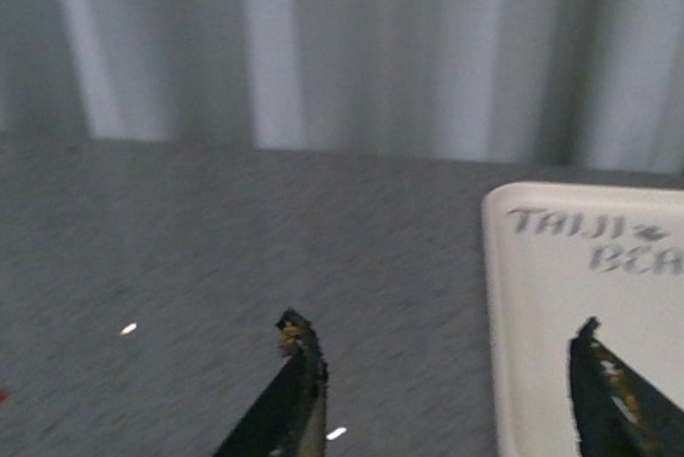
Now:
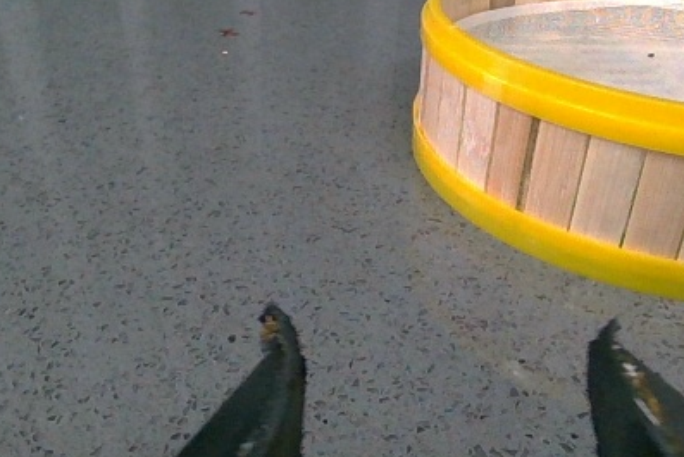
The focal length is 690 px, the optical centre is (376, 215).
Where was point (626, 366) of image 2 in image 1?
on the gripper
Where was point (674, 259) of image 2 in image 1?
out of view
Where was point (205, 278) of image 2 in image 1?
out of view
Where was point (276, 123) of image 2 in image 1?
out of view
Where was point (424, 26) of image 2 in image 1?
out of view
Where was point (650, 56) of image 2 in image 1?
out of view
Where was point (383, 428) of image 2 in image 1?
out of view
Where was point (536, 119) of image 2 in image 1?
out of view
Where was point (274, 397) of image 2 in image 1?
on the gripper
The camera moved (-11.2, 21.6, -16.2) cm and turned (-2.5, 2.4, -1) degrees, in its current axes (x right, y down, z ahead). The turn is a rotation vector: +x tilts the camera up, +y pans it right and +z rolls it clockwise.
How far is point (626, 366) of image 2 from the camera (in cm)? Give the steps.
In image 1: it moves with the camera, so can't triangulate
Depth: about 8.9 cm
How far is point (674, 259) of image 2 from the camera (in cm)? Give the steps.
In image 1: out of view, so can't triangulate
Depth: about 22.6 cm
